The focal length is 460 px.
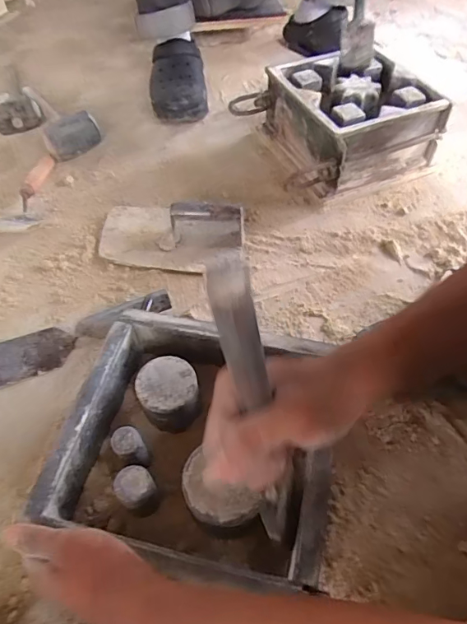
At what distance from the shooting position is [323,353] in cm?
46.3

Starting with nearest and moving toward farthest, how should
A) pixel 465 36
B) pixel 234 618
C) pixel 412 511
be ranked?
pixel 234 618 → pixel 412 511 → pixel 465 36

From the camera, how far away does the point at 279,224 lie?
75.1 centimetres

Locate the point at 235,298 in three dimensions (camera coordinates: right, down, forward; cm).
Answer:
(0.1, -0.6, 18.9)

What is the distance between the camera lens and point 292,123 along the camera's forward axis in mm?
820

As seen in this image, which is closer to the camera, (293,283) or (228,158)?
(293,283)

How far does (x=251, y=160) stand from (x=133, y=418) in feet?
1.820

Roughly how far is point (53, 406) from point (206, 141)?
57.2 centimetres

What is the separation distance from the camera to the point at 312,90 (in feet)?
2.479

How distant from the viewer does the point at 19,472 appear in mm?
519

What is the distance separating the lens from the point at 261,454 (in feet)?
0.812

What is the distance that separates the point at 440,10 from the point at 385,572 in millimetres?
1467

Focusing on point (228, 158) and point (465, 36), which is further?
point (465, 36)

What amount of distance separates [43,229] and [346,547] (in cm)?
63.1

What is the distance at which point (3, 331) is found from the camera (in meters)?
0.621

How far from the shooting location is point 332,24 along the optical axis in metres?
0.996

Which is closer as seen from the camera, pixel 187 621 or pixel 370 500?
pixel 187 621

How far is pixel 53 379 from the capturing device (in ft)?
1.920

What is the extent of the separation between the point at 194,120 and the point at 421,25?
80.4 centimetres

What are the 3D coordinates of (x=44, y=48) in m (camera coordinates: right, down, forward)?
(-0.453, -0.631, 1.108)

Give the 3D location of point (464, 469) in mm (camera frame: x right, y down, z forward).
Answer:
(261, 178, 520)

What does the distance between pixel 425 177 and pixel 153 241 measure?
504 millimetres

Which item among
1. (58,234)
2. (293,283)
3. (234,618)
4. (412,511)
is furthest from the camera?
(58,234)
